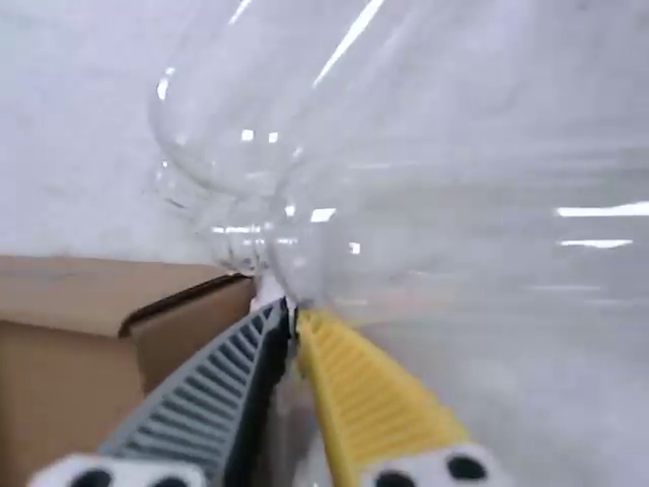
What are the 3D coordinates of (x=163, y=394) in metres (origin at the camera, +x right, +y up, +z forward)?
(-0.033, -0.030, 0.092)

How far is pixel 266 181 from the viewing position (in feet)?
0.52

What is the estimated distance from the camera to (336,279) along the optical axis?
145mm

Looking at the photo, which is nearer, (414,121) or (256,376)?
(256,376)

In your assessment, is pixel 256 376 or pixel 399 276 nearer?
pixel 256 376

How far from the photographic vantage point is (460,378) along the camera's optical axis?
0.14 m

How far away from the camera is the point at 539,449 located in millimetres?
135

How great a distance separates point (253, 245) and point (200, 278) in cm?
2.1

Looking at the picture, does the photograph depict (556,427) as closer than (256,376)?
No

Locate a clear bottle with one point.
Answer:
[436,233]

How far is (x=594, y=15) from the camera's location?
4.81 inches

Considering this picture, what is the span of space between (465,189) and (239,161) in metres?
0.08

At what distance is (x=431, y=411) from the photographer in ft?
0.30

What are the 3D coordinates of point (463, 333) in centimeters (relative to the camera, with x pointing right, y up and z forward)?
(4.2, -2.7, 13.9)

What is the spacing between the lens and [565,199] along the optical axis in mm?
130

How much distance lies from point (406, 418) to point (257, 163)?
102mm

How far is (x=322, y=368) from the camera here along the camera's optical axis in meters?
0.11
